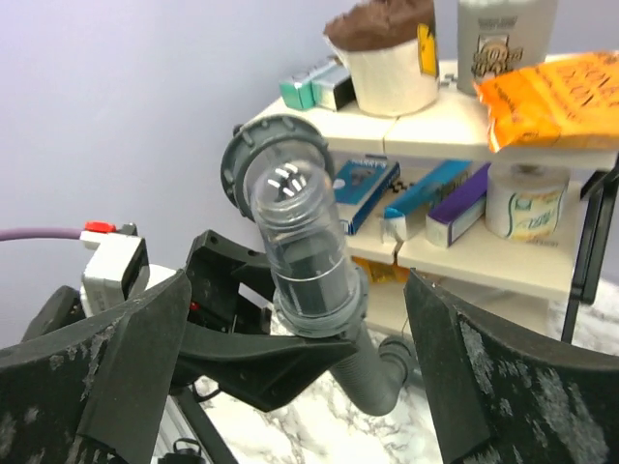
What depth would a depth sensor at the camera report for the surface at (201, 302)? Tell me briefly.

Looks like 27.3 centimetres.

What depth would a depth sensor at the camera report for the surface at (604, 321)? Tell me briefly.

Looks like 67.2 centimetres.

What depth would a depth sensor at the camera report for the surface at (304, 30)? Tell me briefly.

Looks like 70.1 centimetres.

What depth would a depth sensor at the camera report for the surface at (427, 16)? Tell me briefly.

Looks like 43.0 centimetres.

